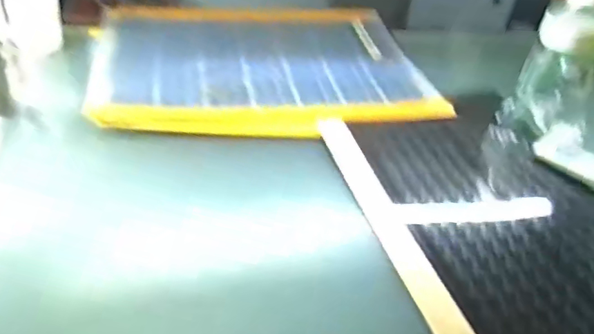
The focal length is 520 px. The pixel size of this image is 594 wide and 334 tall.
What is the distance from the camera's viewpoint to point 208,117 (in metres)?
0.746

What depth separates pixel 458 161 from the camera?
0.786 meters

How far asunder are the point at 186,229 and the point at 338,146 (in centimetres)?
24.7

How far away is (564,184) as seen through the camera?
0.784 metres

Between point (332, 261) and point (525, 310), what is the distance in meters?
0.211

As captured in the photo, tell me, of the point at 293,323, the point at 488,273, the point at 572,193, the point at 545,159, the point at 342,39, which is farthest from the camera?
the point at 342,39

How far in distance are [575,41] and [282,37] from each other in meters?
0.509

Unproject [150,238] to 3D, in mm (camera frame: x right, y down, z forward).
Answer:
(-191, 93, 674)

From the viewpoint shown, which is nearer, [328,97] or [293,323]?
[293,323]

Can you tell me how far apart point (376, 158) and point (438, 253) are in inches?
7.07

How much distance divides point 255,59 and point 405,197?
1.310 feet

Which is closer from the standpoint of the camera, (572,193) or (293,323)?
(293,323)

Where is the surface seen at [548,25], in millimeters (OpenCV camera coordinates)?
(415, -233, 877)

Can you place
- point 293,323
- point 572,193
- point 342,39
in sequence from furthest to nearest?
point 342,39
point 572,193
point 293,323

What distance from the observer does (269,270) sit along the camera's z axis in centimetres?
61.1

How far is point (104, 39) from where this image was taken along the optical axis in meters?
0.922

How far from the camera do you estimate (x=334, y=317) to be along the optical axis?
0.537 m

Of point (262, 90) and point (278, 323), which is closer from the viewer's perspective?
point (278, 323)

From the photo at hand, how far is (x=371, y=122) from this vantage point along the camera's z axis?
2.657 feet

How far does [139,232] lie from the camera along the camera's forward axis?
2.243ft

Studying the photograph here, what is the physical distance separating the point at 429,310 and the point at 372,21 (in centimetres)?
73.6

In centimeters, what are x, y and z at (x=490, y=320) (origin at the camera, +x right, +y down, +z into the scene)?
(20.2, 16.1, 54.9)

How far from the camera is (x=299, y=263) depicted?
61.0 cm
